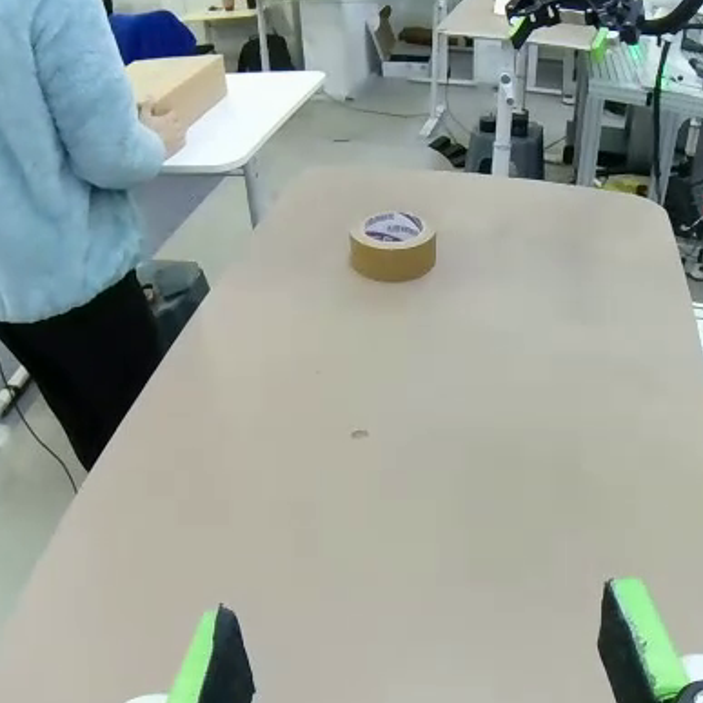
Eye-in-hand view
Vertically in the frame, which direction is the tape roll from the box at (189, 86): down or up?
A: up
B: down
B
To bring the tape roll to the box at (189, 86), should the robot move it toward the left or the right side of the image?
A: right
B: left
B
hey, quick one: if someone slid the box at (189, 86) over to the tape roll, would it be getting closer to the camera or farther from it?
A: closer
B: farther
A
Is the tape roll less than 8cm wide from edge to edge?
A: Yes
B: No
B
